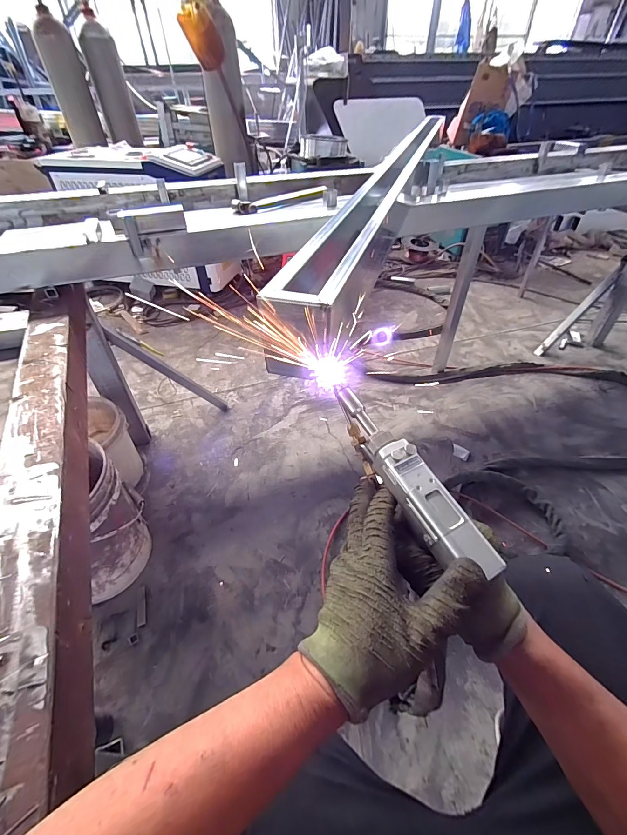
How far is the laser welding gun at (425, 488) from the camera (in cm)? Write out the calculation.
Edge pixels: (339, 386), (490, 579)
Actual size ≈ 23.4 cm
Apparent size = √((490 − 339)² + (579 − 386)²) = 245 px
Focal length ≈ 350 px
Depth = focal length × actual size / apparent size = 350 × 23.4 / 245 = 33.4 cm
